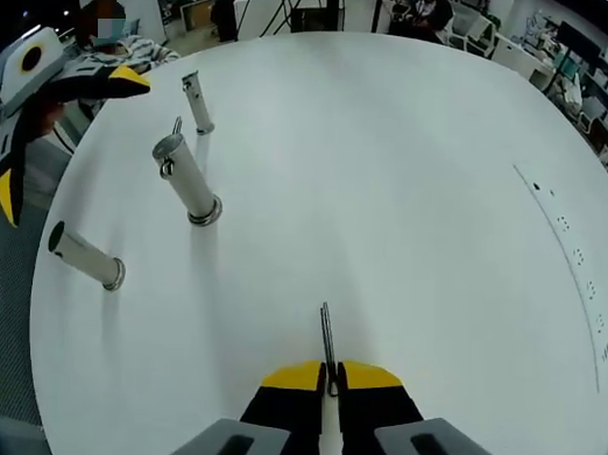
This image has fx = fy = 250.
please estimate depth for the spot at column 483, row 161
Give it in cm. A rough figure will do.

20cm

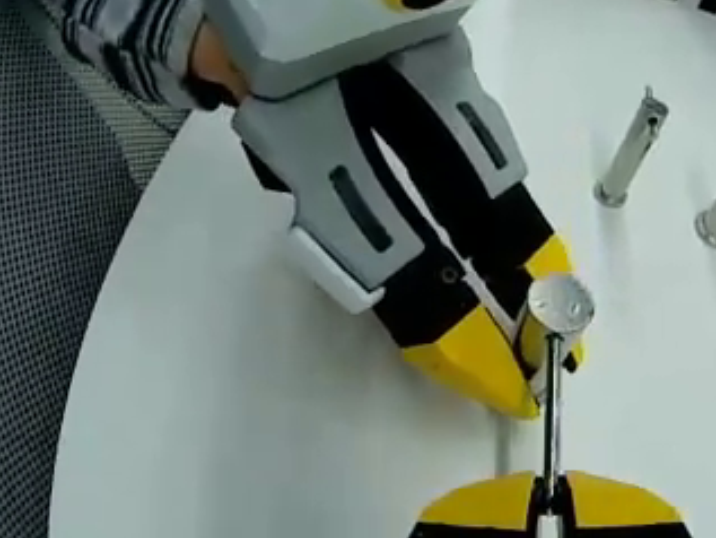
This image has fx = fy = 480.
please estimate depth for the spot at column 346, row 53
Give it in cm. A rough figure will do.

12cm

